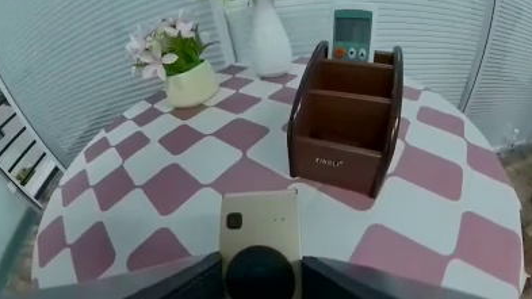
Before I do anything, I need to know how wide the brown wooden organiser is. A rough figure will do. 10 cm
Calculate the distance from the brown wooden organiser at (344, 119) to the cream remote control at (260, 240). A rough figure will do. 17 cm
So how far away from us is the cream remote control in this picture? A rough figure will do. 9 cm
